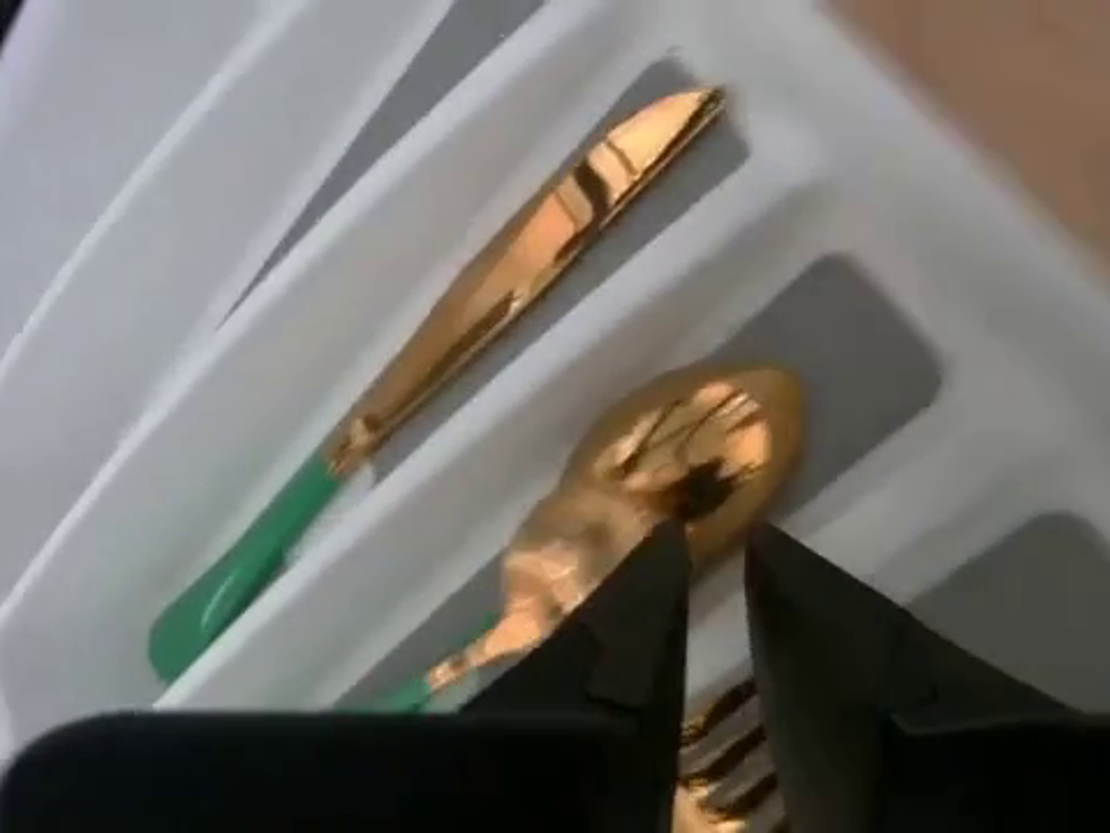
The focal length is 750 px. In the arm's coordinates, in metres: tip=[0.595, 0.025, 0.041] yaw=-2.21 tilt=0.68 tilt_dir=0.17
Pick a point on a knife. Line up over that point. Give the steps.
Knife: pixel (512, 255)
Where the gripper would land: (801, 543)
Error right in the picture ≈ -0.061 m
Error up in the picture ≈ 0.062 m
Picture right, in the arm's axes = (cos(yaw), sin(yaw)) = (cos(-2.21), sin(-2.21)) = (-0.597, -0.803)
Picture up, in the arm's axes = (-sin(yaw), cos(yaw)) = (0.803, -0.597)
Move = error right · picture right + error up · picture up = -0.061 · (-0.597, -0.803) + 0.062 · (0.803, -0.597) = (0.086, 0.012) m
Target = tip + move = (0.595, 0.025) + (0.086, 0.012) = (0.681, 0.037) m
Length of the move = √(0.086² + 0.012²) = 0.087 m
Already lined up (within 0.02 m)? 0.087 ≥ 0.02, so no
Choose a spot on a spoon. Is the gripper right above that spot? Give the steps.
Spoon: pixel (687, 440)
Where the gripper would land: (801, 543)
Error right in the picture ≈ -0.015 m
Error up in the picture ≈ 0.019 m
Picture right, in the arm's axes = (cos(yaw), sin(yaw)) = (cos(-2.21), sin(-2.21)) = (-0.597, -0.803)
Picture up, in the arm's axes = (-sin(yaw), cos(yaw)) = (0.803, -0.597)
Move = error right · picture right + error up · picture up = -0.015 · (-0.597, -0.803) + 0.019 · (0.803, -0.597) = (0.024, 0.001) m
Target = tip + move = (0.595, 0.025) + (0.024, 0.001) = (0.619, 0.026) m
Length of the move = √(0.024² + 0.001²) = 0.024 m
Lined up (within 0.02 m)? 0.024 ≥ 0.02, so no
